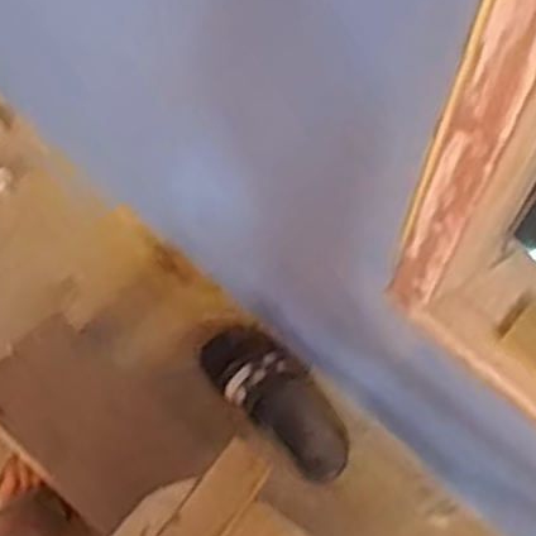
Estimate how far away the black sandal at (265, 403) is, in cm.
135.4
